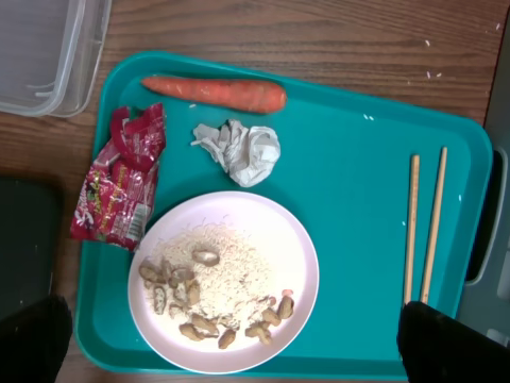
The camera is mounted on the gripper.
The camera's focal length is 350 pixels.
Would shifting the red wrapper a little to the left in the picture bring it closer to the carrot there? No
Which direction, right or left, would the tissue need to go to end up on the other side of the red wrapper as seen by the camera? Left
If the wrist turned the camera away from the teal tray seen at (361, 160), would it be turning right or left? Left
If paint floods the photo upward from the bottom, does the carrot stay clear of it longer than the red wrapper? Yes
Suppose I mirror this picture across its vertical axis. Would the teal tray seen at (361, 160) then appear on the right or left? Left
